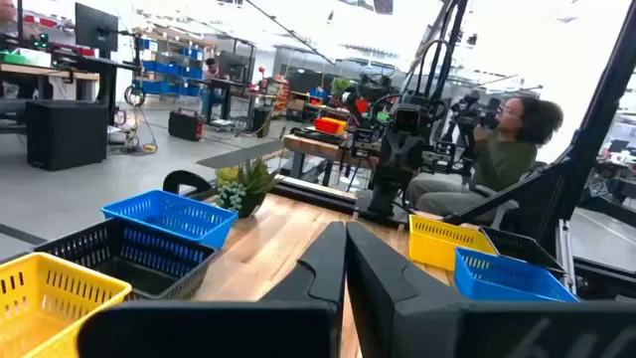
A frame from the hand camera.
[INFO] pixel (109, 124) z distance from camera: 378.7 cm.
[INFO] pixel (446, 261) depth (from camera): 59.4 cm.
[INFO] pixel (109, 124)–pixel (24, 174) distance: 127.7 cm.
